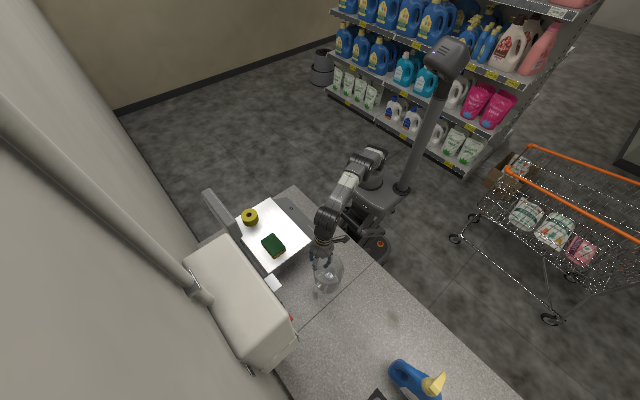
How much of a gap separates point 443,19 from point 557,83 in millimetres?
3226

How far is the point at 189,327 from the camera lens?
320mm

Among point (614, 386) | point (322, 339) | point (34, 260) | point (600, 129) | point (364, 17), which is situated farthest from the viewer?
point (600, 129)

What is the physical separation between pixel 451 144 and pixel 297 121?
5.872 feet

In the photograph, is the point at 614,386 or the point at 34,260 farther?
the point at 614,386

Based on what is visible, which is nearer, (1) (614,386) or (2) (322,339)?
(2) (322,339)

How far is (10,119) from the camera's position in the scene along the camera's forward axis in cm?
17.3

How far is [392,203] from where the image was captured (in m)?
1.234

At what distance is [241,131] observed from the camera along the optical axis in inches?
120.99

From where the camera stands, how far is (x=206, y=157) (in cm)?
278.9

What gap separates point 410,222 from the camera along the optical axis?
2.309 m

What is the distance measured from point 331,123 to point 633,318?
310.8 centimetres

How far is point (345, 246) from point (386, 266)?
1.008m

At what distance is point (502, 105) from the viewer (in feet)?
6.739

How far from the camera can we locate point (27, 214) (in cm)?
15.5

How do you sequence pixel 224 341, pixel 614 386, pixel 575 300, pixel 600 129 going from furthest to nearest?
pixel 600 129
pixel 575 300
pixel 614 386
pixel 224 341

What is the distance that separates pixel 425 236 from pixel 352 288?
139.7 cm

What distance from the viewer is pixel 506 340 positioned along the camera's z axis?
1735mm

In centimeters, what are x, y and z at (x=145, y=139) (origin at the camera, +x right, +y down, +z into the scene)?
(-203.4, -70.5, 295.9)

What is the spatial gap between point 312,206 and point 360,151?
5.697ft

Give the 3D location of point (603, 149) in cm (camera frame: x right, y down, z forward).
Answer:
(331.1, -59.0, 296.4)

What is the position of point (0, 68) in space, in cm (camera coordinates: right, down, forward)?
(-35.3, -14.5, 28.0)

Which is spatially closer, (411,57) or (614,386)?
(614,386)
